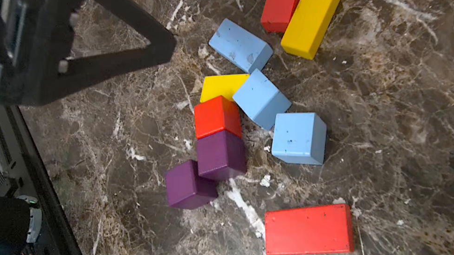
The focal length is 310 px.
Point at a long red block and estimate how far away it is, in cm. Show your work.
Pixel: (308, 229)
Endpoints: (265, 232), (352, 228)
Apparent size = sqrt((352 - 265)^2 + (232 - 228)^2) = 87 px
True size: about 6.2 cm
Depth = focal length * true size / apparent size = 310 * 6.2 / 87 = 22.1 cm
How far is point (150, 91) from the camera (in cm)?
34.3
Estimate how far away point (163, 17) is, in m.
0.364
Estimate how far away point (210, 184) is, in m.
0.266
